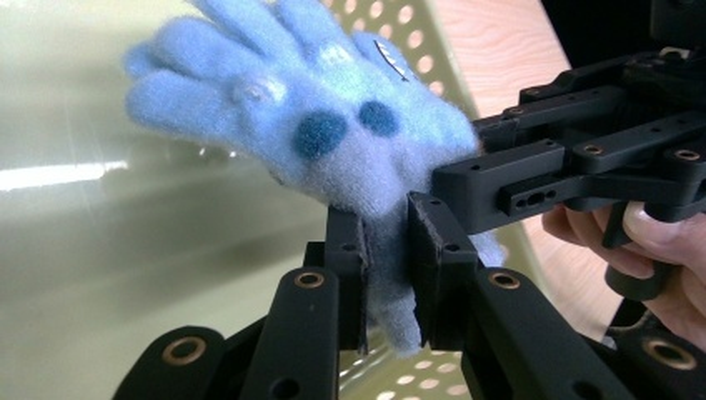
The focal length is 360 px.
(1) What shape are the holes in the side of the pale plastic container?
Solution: The holes are round.
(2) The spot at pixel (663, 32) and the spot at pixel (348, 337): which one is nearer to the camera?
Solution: the spot at pixel (348, 337)
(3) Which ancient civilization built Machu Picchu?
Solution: The Inca
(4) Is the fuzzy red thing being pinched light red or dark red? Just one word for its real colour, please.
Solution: Blue
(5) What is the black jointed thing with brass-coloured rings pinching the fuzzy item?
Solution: It is a mechanical gripper.
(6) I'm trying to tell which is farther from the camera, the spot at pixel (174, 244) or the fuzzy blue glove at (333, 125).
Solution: the spot at pixel (174, 244)
